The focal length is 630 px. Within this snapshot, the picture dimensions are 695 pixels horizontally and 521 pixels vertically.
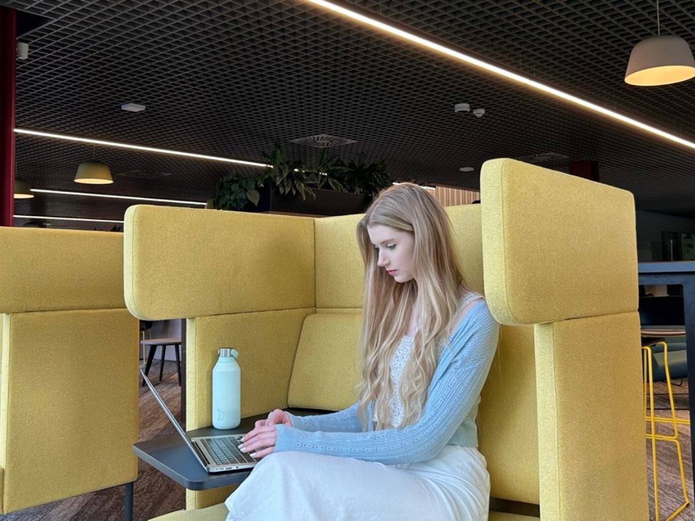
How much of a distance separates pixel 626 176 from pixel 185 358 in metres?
10.3

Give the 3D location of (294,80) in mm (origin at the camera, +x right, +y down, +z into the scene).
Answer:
(-473, -1610, 5582)

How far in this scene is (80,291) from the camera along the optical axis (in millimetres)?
2414

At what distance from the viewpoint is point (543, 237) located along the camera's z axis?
130cm

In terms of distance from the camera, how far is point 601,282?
1.51m

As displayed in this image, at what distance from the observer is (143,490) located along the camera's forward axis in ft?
10.2

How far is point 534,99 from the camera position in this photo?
20.6 ft

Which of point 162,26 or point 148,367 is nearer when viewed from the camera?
point 162,26

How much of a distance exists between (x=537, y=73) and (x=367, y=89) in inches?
60.1

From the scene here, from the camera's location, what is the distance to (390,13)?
14.0 ft

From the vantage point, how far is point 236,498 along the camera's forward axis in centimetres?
129

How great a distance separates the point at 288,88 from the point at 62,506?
4.08m

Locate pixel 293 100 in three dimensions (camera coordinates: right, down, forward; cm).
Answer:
(-53, -158, 616)

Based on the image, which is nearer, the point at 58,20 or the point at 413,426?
the point at 413,426

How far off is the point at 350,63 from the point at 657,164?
6.64m

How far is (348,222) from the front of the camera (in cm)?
216

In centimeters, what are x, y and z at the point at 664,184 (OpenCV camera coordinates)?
(602, -144, 1188)

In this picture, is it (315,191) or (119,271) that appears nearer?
(119,271)

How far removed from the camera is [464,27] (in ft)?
14.9

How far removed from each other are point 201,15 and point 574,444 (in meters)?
3.93

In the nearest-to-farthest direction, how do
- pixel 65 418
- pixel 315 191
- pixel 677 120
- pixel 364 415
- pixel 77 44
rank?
pixel 364 415 < pixel 65 418 < pixel 315 191 < pixel 77 44 < pixel 677 120

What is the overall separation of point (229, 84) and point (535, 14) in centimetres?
271

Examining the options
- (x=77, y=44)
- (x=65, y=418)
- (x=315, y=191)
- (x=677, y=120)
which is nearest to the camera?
(x=65, y=418)
